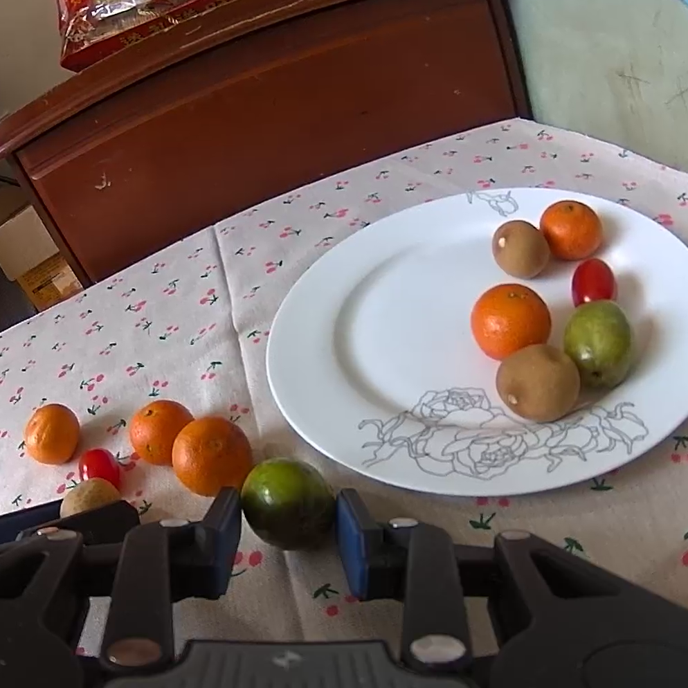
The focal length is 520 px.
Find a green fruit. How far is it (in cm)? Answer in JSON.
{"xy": [286, 495], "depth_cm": 13.6}
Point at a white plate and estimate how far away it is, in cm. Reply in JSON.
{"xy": [382, 377], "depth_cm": 21.0}
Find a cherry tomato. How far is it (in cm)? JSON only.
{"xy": [594, 280], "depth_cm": 17.9}
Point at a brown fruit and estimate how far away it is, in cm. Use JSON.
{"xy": [540, 377], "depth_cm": 14.9}
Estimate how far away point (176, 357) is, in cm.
28.5
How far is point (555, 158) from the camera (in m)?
0.31
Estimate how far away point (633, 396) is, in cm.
14.7
